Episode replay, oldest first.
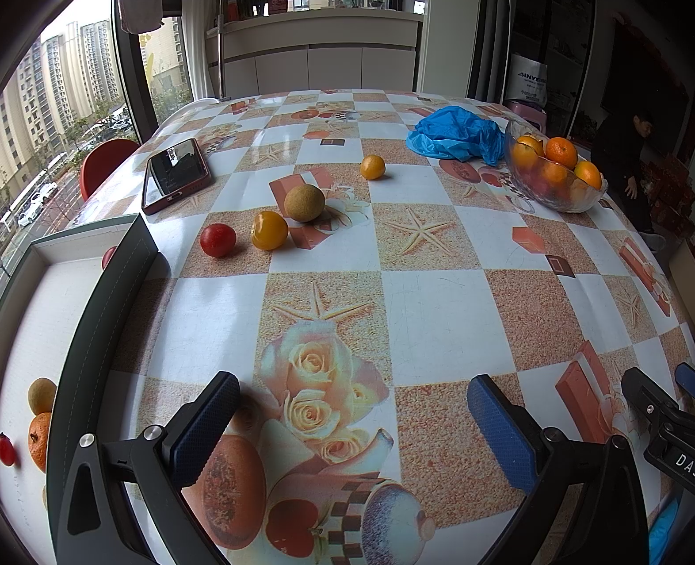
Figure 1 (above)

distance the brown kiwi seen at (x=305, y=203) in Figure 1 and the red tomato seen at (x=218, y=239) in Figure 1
0.057 m
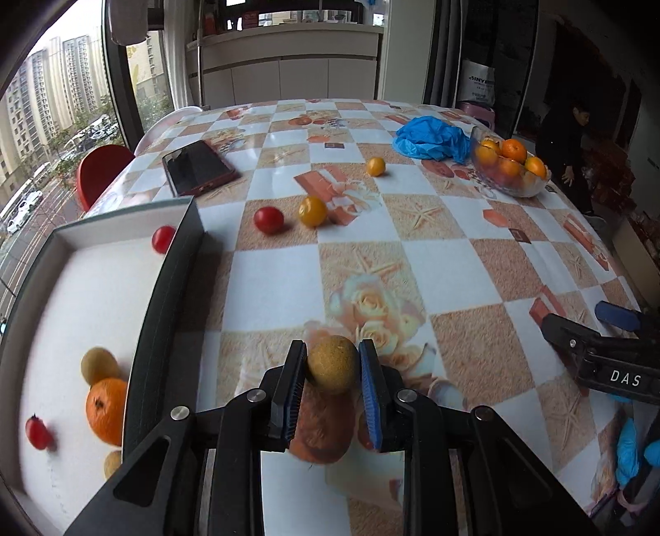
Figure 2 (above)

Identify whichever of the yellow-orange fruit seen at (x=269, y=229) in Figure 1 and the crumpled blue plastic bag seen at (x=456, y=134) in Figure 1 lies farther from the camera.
the crumpled blue plastic bag
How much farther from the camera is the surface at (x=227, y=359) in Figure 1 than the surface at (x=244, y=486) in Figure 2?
0.075 m
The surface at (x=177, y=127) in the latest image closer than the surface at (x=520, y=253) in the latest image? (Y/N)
N
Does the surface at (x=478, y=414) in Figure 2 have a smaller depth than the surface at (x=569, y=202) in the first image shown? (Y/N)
Y
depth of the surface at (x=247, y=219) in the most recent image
0.200 m
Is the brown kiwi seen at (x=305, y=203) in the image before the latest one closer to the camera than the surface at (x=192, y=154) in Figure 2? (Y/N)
Y
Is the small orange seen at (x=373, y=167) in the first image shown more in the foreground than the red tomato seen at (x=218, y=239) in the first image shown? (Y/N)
N
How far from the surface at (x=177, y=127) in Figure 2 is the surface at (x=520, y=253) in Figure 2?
0.615 m
